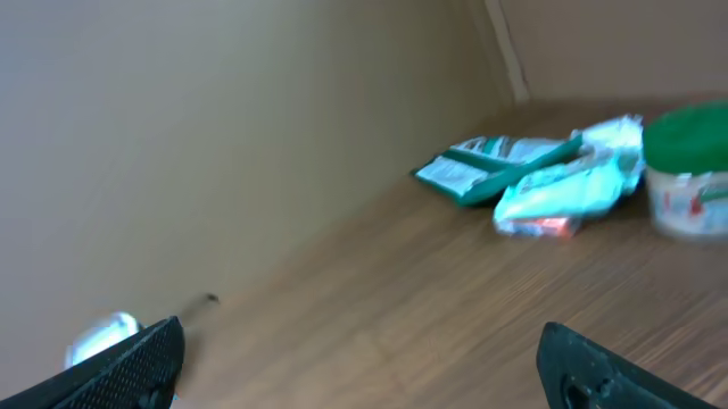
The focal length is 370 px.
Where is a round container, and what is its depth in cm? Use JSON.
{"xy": [686, 136], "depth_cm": 26.9}
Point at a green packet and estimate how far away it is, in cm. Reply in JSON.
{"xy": [484, 165], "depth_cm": 50.7}
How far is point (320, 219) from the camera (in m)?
0.644
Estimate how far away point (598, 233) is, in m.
0.340
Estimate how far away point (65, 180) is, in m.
0.502
